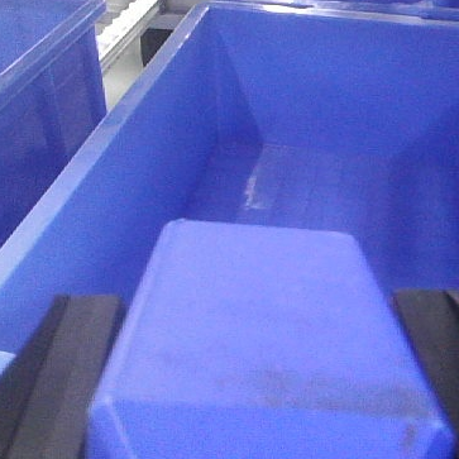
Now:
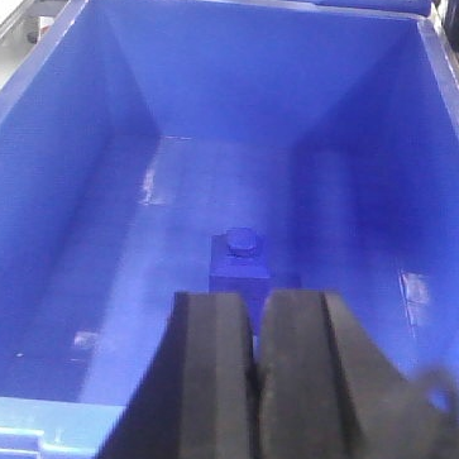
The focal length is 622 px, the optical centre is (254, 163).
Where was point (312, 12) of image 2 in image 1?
[420, 25]
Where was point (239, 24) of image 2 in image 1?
[344, 38]
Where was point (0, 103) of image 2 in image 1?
[121, 108]
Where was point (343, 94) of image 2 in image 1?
[448, 108]
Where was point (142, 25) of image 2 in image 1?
[251, 38]
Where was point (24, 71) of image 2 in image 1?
[143, 80]
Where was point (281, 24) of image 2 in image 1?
[386, 38]
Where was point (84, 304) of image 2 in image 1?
hidden
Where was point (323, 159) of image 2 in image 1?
[424, 174]
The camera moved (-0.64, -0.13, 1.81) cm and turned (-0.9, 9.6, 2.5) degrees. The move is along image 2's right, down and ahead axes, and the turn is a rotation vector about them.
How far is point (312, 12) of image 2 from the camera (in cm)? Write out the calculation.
Match in image 1: (420, 25)
Lens distortion: small
Without the rotation = (420, 25) rotated by (0.9, -9.6, -2.5) degrees = (306, 14)
Shift in x = 306 - 312 = -6 px, too small to triangulate
Estimated depth ≈ 62.8 cm
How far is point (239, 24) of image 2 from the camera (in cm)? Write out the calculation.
Match in image 1: (344, 38)
Lens distortion: small
Without the rotation = (344, 38) rotated by (0.9, -9.6, -2.5) degrees = (234, 27)
Shift in x = 234 - 239 = -5 px, too small to triangulate
Estimated depth ≈ 64.0 cm
